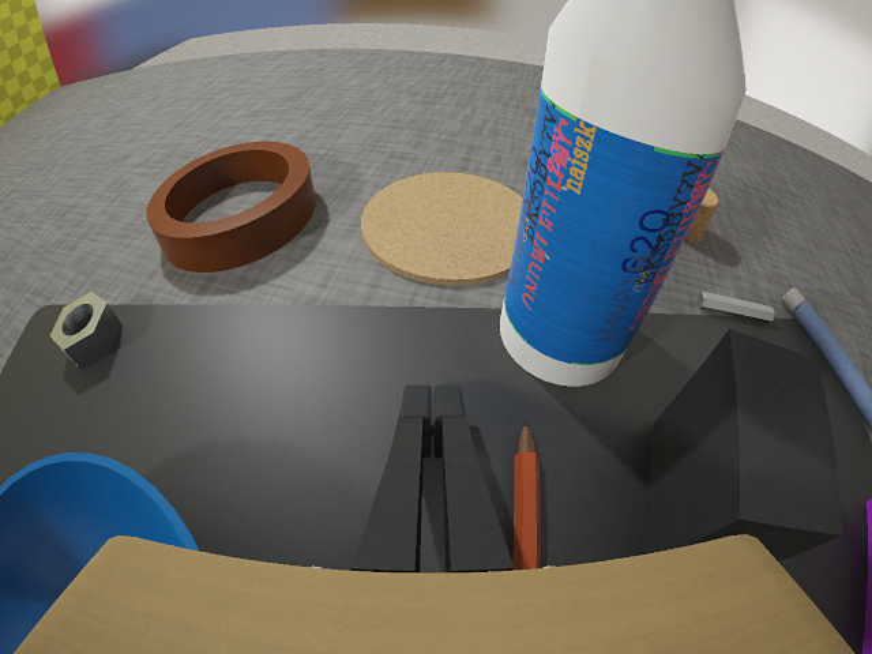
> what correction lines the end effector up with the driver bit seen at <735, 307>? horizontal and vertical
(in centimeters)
Shift it 15.5cm right and 2.9cm up.
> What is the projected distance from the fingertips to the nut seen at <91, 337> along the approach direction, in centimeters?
Still 1.0cm.
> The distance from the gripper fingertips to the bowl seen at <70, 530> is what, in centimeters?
The gap is 14.5cm.
